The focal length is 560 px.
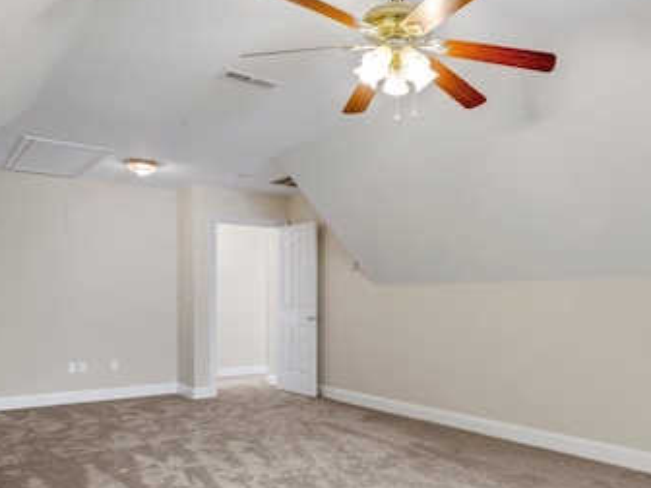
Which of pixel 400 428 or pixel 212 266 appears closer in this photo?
pixel 400 428

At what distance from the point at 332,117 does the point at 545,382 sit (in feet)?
9.07

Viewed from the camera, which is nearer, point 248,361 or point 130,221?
point 130,221

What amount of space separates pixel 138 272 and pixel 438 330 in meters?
4.12

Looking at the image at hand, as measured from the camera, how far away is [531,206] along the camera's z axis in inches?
157

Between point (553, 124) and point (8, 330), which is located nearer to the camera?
point (553, 124)

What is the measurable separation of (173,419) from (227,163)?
2709 mm

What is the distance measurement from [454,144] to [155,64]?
2011 mm

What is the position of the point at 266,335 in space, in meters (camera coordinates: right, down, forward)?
(-0.93, 1.57, 9.53)

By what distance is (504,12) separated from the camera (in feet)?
9.53

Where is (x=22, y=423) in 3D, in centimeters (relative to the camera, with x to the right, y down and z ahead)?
(-294, 181, 599)

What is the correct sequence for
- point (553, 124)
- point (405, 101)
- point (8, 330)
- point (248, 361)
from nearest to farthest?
point (553, 124) → point (405, 101) → point (8, 330) → point (248, 361)

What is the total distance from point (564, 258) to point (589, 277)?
9.8 inches

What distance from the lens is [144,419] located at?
19.6 ft

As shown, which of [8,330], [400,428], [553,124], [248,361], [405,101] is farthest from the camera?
[248,361]

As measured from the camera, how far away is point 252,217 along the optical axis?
7.85 m

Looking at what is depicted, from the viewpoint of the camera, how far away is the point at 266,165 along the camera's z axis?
246 inches

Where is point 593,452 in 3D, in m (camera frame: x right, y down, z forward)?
(2.04, 1.59, 3.85)

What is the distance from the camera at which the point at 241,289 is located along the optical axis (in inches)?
374

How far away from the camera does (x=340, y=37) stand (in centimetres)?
330

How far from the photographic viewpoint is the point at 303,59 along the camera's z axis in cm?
358

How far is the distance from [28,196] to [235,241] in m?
3.12

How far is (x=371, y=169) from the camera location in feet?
16.3
